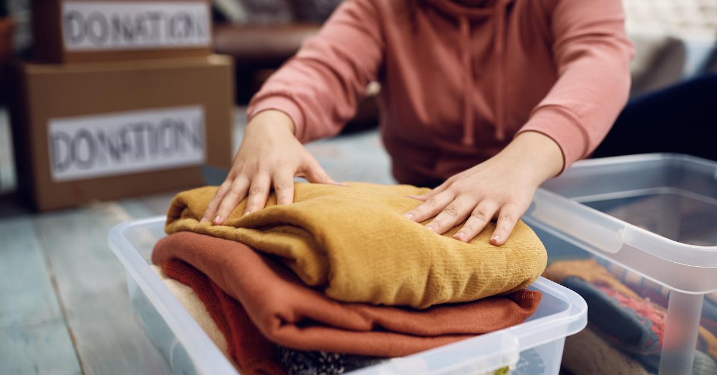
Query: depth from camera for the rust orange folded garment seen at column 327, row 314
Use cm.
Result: It's about 68.2cm away.
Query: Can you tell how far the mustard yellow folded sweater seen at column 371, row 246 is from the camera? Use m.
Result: Roughly 0.699m.
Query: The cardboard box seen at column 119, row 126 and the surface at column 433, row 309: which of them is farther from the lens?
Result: I think the cardboard box seen at column 119, row 126.
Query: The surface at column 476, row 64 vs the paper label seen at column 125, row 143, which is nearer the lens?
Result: Should be the surface at column 476, row 64.
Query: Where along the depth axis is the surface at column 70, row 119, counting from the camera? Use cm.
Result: 165.2cm from the camera.
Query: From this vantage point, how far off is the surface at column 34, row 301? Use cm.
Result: That's 119.1cm.
